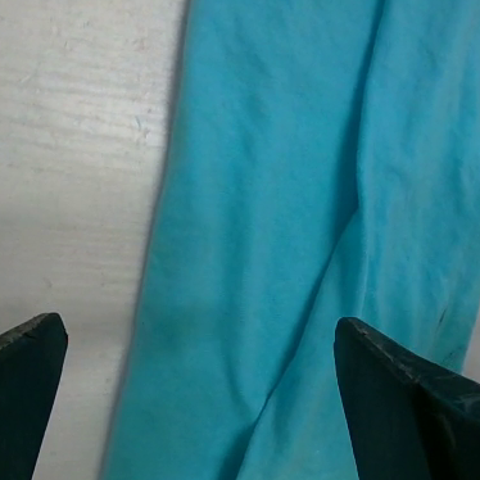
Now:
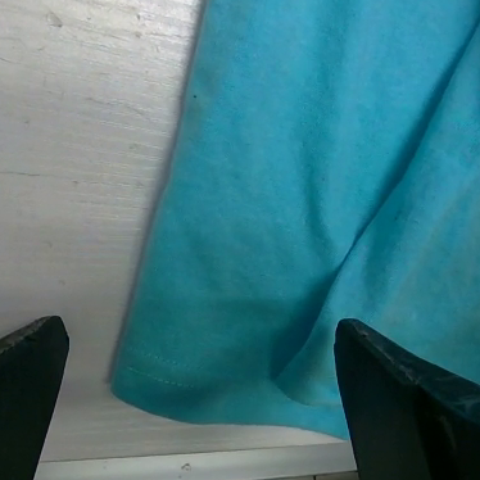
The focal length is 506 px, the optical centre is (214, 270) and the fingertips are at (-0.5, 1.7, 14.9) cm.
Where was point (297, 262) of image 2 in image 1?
[225, 421]
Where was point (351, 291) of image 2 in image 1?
[264, 441]
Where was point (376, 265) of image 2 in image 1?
[280, 420]
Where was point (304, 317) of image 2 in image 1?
[233, 462]
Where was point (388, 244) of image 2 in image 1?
[287, 404]
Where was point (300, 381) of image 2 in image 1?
out of view
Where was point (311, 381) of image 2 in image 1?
out of view
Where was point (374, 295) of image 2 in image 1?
[281, 443]
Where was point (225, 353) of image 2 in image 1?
out of view
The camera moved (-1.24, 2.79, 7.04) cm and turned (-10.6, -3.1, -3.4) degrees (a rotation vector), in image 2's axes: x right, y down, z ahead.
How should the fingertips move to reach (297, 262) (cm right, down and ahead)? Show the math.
Match in image 1: (225, 421)
Lens distortion: small
Corrected for the turn = (225, 421) rotated by (10.6, 3.1, 3.4) degrees = (246, 325)
Parallax in y = 325 - 262 = 63 px
Pixels from centre = 325 - 270 = 55 px
Depth = (focal length * move down - pixels from centre * move ahead) / parallax = (506 * 2.79 - 55 * 7.04) / 63 = (1411.74 - 387.2) / 63 = 1024.54 / 63 = 16.3 cm
Right of the camera = (x - centre x) * depth / focal length = (297 - 214) * 16.3 / 506 = 2.7 cm
Down from the camera = (y - centre y) * depth / focal length = (262 - 270) * 16.3 / 506 = -0.3 cm
From the fingertips = (right, down, depth) - fingertips = (2.7, -0.3, 16.3) - (-0.5, 1.7, 14.9) = (3.2, -2.0, 1.4) cm
Would closing now pinch that exact spot? no
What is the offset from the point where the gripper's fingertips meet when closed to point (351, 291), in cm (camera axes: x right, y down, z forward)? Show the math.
Match in image 1: (264, 441)
Lens distortion: small
Corrected for the turn = (264, 441) rotated by (10.6, 3.1, 3.4) degrees = (282, 346)
Parallax in x = 282 - 351 = -69 px
Pixels from centre = 282 - 214 = 68 px
Depth = (focal length * move right - pixels from centre * move ahead) / parallax = (506 * (-1.24) - 68 * 7.04) / (-69) = (-627.44 - 478.72) / (-69) = -1106.16 / (-69) = 16.0 cm
Right of the camera = (x - centre x) * depth / focal length = (351 - 214) * 16.0 / 506 = 4.3 cm
Down from the camera = (y - centre y) * depth / focal length = (291 - 270) * 16.0 / 506 = 0.7 cm
From the fingertips = (right, down, depth) - fingertips = (4.3, 0.7, 16.0) - (-0.5, 1.7, 14.9) = (4.8, -1.0, 1.1) cm
Would closing now pinch that exact spot? no
